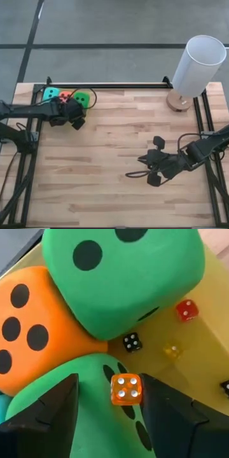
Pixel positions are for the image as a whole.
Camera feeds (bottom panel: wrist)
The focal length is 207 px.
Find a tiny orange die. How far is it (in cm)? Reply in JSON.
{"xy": [126, 389], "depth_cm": 9.7}
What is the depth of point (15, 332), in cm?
12.9
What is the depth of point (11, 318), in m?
0.13
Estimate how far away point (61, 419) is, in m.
0.07
